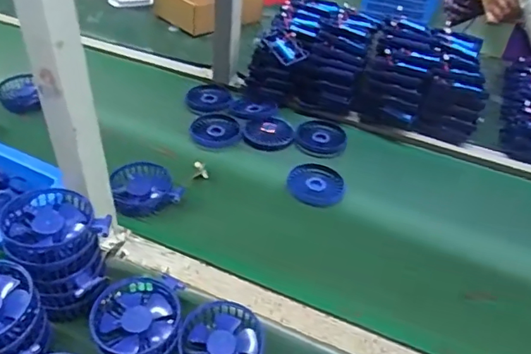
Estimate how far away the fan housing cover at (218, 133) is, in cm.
82.6
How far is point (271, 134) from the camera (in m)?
0.83
